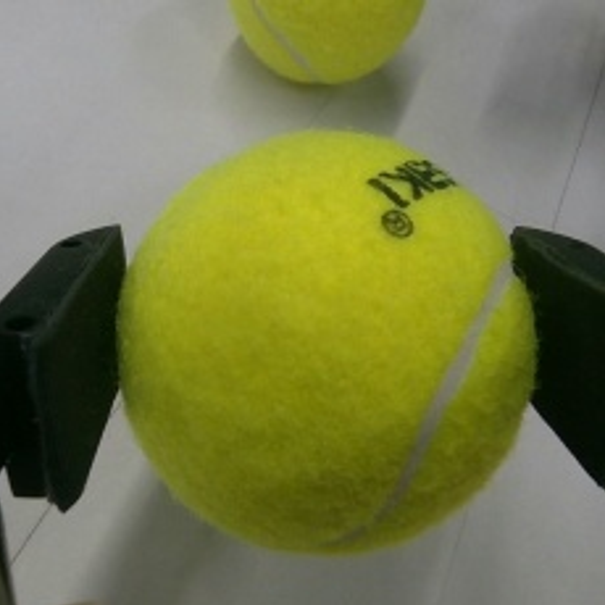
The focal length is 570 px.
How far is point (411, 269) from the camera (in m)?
0.079
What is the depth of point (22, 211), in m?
0.163
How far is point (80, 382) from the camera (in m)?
0.086
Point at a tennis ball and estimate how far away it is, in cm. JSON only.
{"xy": [327, 330], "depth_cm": 7.5}
